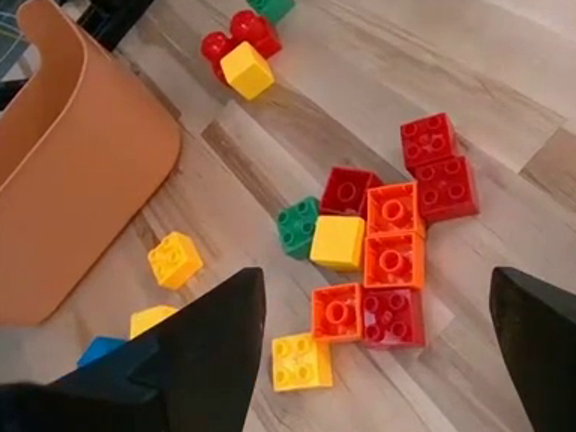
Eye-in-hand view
Would an on-camera flash light the small red plastic brick at (446, 185) less strongly than the green block at (270, 0)?
No
Measured horizontally, which is nearer the left border of the photo: the green block at (270, 0) or the small red plastic brick at (446, 185)?
The green block
Taking error as where the robot ended minus where it should be, in image x increasing rightward: if it should be at the small red plastic brick at (446, 185) but ended at the green block at (270, 0), is the error negative or positive?
Negative
With focus locked on the green block at (270, 0), does the small yellow block at (300, 353) sit in front of the focus or behind the focus?
In front of the focus
